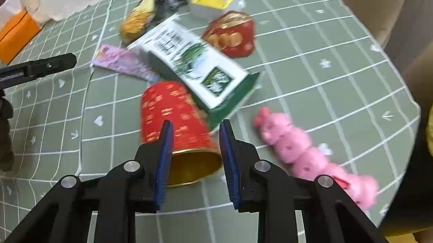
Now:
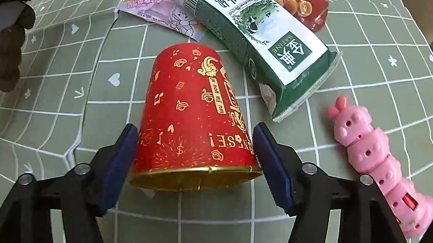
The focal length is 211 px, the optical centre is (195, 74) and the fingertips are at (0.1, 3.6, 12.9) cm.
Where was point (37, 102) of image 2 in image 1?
[42, 146]
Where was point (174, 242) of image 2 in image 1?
[156, 231]
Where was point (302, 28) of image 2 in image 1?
[226, 61]
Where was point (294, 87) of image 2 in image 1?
[221, 109]
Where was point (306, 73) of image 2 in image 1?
[230, 96]
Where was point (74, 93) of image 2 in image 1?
[70, 135]
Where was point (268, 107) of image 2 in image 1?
[206, 125]
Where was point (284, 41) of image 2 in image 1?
[211, 75]
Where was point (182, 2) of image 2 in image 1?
[138, 53]
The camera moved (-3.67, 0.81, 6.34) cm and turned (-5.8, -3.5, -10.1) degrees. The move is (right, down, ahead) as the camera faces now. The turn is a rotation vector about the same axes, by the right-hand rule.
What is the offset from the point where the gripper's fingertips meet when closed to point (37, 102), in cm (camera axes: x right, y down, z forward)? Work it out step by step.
Match in image 1: (42, 146)
Lens distortion: too large to triangulate
Depth by eye ≈ 19.5 cm
Right of the camera ≈ -18.6 cm
Down from the camera ≈ 3.3 cm
From the fingertips = (right, down, depth) − fingertips = (-18.6, 3.3, 19.5) − (0.1, 3.6, 12.9) = (-18.7, -0.3, 6.6) cm
If I closed now, would that point be between the fingertips? no
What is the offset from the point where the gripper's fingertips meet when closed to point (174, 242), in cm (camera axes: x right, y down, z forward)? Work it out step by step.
Match in image 1: (156, 231)
Lens distortion: significant, but it mostly cancels in the depth
Corrected for the turn = (156, 231) rotated by (5.8, 3.5, 10.1) degrees = (148, 191)
Disparity in y = 191 − 242 = -51 px
Pixels from centre = 191 − 74 = 117 px
Depth = (focal length × move down − pixels from centre × move ahead) ÷ disparity = (211 × 0.81 − 117 × 6.34) ÷ (-51) = (170.91 − 741.78) ÷ (-51) = -570.87 ÷ (-51) = 11.2 cm
Right of the camera ≈ -1.5 cm
Down from the camera ≈ 11.8 cm
From the fingertips = (right, down, depth) − fingertips = (-1.5, 11.8, 11.2) − (0.1, 3.6, 12.9) = (-1.6, 8.2, -1.7) cm
If I closed now, would that point be between the fingertips? no
